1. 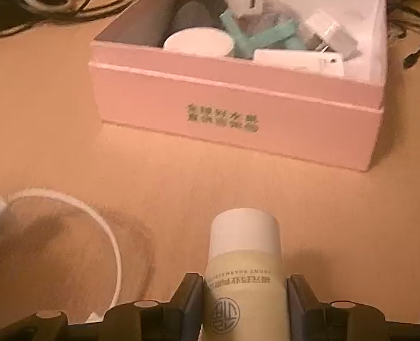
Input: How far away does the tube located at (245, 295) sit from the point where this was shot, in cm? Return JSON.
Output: {"result_cm": 12.2}
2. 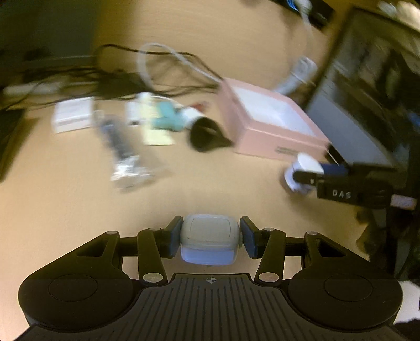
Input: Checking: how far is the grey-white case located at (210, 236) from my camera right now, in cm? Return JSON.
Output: {"result_cm": 12.1}
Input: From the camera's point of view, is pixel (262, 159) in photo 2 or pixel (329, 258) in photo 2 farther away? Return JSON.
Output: {"result": "pixel (262, 159) in photo 2"}
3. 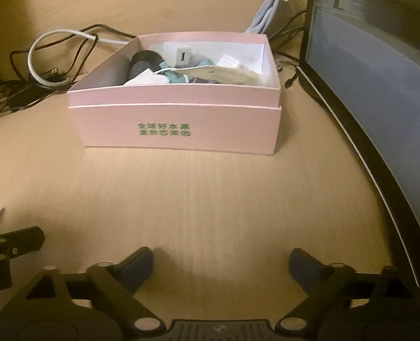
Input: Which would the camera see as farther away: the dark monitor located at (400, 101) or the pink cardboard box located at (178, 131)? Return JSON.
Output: {"result": "pink cardboard box"}
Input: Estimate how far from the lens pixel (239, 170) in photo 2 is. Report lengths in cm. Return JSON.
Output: {"result_cm": 30.0}
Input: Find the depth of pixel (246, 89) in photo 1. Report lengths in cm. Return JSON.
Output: {"result_cm": 27.1}
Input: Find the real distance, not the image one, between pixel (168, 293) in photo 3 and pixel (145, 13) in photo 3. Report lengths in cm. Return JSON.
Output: {"result_cm": 41.4}
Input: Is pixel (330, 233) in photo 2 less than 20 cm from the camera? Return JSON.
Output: {"result": false}
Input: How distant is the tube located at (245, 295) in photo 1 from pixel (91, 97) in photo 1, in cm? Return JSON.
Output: {"result_cm": 27.8}
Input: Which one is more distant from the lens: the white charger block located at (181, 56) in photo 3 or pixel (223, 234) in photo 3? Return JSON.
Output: {"result": "white charger block located at (181, 56) in photo 3"}
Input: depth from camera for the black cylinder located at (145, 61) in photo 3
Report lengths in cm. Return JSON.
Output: {"result_cm": 30.9}
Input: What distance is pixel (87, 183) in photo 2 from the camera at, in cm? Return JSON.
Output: {"result_cm": 19.8}
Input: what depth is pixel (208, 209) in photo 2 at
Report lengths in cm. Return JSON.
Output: {"result_cm": 23.2}
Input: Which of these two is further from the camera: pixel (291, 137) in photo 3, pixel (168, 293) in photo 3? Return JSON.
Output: {"result": "pixel (291, 137) in photo 3"}
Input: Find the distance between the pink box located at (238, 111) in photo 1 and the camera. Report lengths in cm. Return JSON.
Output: {"result_cm": 28.5}
